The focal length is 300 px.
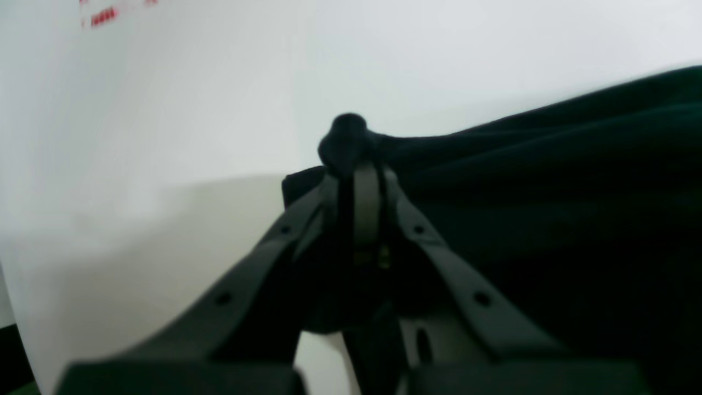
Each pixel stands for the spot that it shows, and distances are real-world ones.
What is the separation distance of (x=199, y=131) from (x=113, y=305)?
0.151 m

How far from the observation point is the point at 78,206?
0.227m

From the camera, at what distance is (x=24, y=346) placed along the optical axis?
0.250 meters

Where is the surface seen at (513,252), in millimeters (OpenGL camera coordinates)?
(78, -26, -148)

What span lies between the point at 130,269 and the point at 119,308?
0.034 metres

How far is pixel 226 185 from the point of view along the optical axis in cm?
19.8

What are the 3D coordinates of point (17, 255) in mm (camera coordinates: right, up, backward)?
(-286, -47, -245)

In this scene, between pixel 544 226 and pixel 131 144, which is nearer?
pixel 544 226

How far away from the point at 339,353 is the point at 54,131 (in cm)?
27.3

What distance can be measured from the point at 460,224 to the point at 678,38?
0.145 metres

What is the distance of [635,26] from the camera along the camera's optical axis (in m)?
0.150

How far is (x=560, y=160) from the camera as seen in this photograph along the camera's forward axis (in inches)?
5.43

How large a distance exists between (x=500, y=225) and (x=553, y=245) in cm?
2.5

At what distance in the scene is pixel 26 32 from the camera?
0.229 m

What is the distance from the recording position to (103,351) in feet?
0.751

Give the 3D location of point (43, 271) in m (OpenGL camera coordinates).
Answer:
(-0.257, -0.058, -0.239)

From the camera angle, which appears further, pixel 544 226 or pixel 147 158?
pixel 147 158

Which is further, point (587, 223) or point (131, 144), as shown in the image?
point (131, 144)

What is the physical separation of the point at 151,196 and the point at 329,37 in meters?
0.165

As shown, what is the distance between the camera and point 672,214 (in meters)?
0.134

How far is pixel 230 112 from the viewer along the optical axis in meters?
0.194
